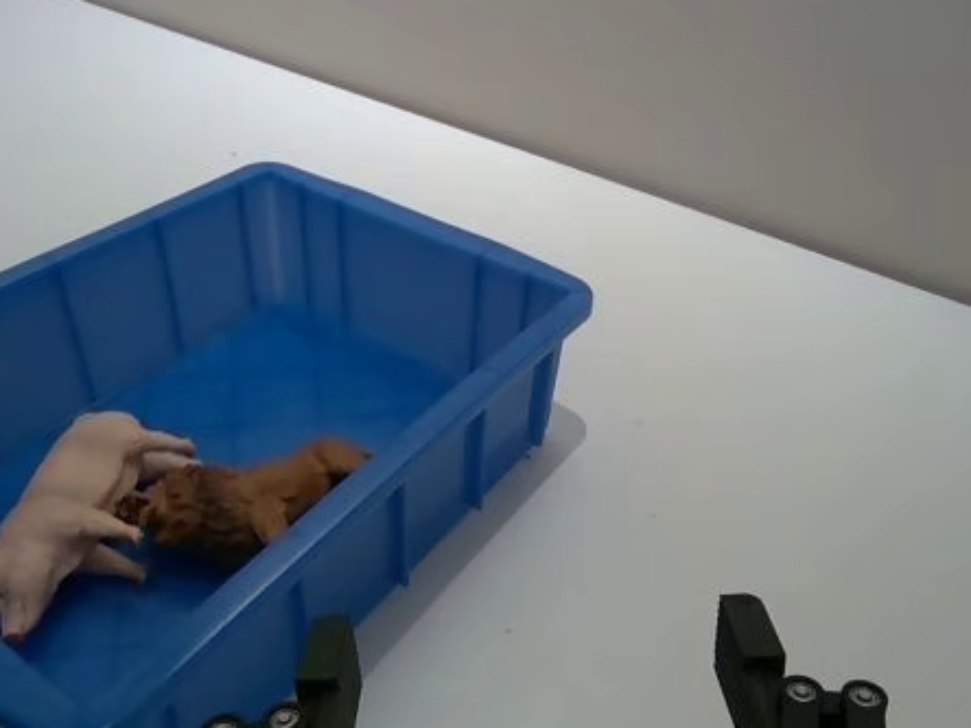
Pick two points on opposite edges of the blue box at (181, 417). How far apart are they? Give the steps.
Physical span ≈ 18.0 cm
Endpoints: (23, 265), (374, 604)
Apparent span = √((374 - 23)² + (604 - 265)²) = 488 px
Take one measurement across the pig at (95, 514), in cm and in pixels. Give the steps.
Physical span ≈ 8.1 cm
Endpoints: (1, 614), (171, 435)
Apparent span = √((171 - 1)² + (614 - 435)²) = 247 px
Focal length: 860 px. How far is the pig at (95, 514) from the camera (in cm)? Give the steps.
Depth = focal length · physical span / apparent span = 860 · 8.1 / 247 = 28.2 cm
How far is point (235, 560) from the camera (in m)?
0.30
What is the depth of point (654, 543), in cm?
34.0
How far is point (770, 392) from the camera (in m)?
0.42
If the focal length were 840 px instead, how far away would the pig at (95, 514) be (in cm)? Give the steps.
Depth = focal length · physical span / apparent span = 840 · 8.1 / 247 = 27.5 cm
